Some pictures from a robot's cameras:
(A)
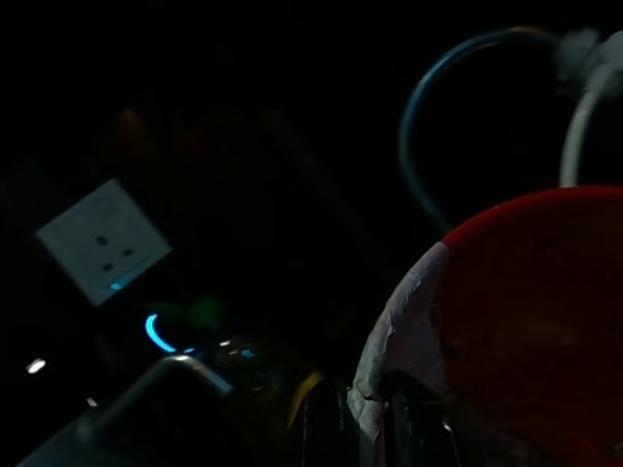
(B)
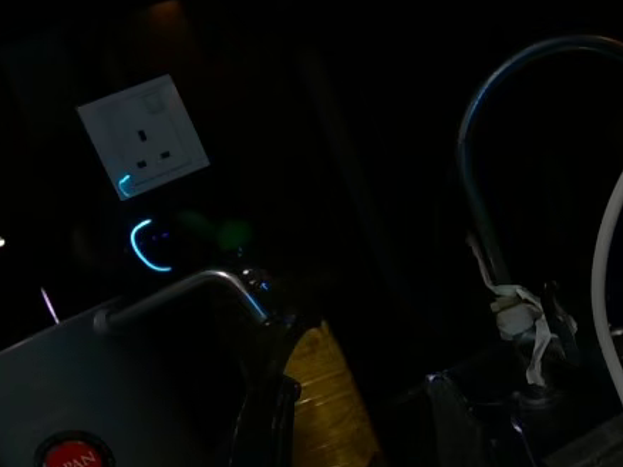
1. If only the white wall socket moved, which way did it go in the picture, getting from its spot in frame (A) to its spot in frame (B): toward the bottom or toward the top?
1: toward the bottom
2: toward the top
2: toward the top
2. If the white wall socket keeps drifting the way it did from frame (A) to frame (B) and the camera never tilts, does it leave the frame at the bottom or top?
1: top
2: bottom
1: top
